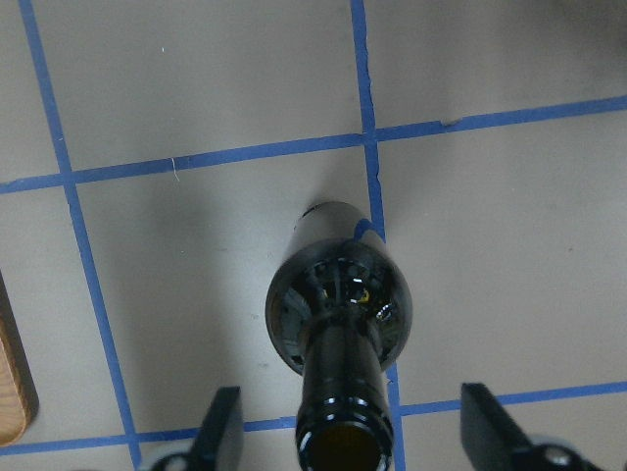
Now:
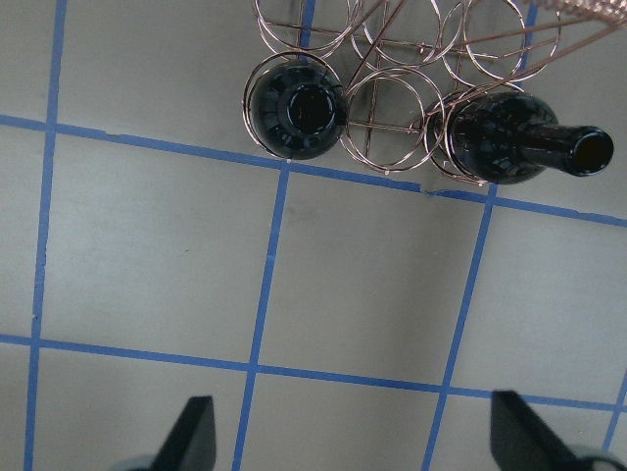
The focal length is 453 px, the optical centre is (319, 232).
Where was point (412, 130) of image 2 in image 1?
out of view
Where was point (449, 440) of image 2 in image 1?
out of view
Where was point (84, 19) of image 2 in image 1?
[391, 23]
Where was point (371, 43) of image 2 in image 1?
out of view
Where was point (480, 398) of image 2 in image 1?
out of view
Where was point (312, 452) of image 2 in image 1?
out of view
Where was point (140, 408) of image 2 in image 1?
out of view
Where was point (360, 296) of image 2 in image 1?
out of view
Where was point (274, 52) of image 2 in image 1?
out of view
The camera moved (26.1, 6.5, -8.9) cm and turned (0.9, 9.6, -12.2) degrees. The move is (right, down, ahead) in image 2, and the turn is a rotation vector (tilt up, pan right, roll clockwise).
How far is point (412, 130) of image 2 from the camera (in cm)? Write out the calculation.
Match in image 1: out of view, so can't triangulate
Depth ≈ 49.0 cm
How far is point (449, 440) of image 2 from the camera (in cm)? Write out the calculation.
Match in image 1: out of view, so can't triangulate
Depth ≈ 57.2 cm
